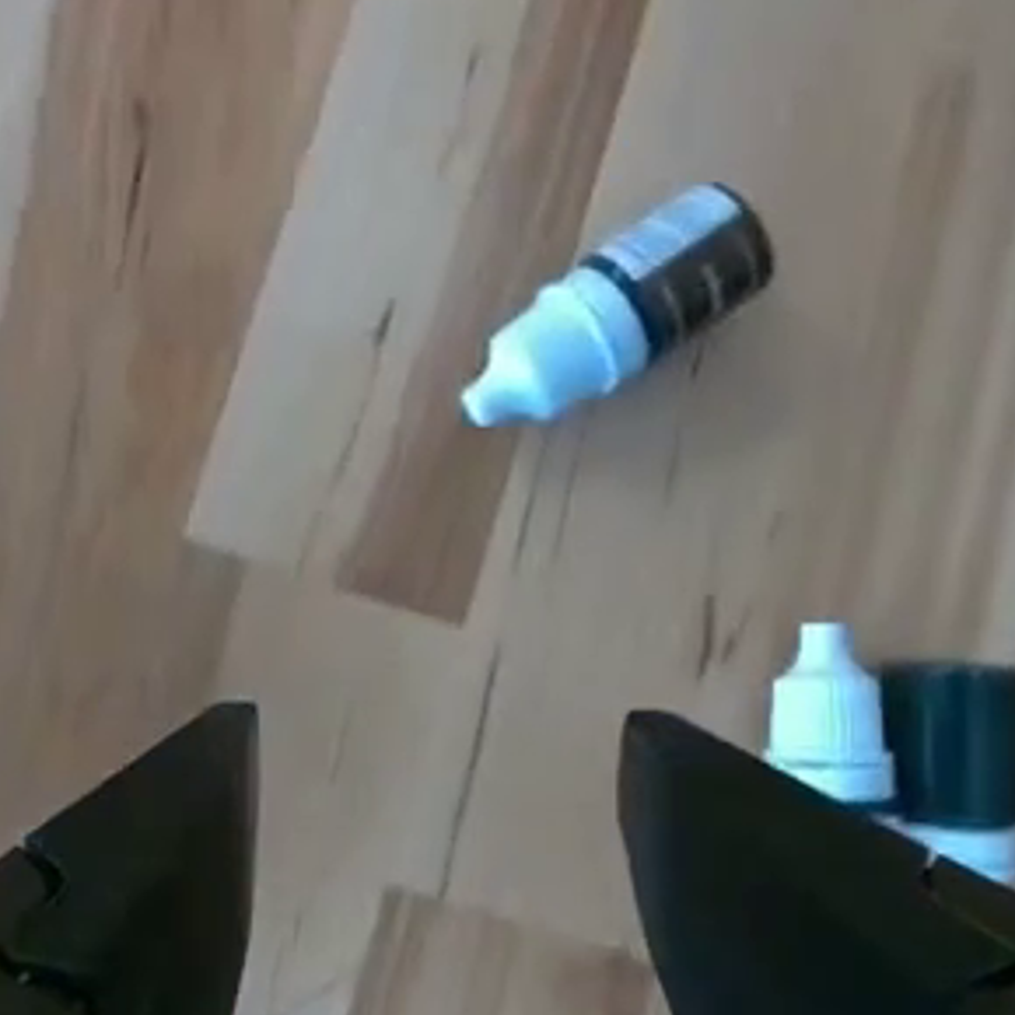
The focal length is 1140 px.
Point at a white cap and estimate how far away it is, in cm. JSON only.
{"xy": [827, 740], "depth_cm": 16.1}
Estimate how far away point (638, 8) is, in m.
0.18
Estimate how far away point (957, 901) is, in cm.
7.0
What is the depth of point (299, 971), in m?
0.17
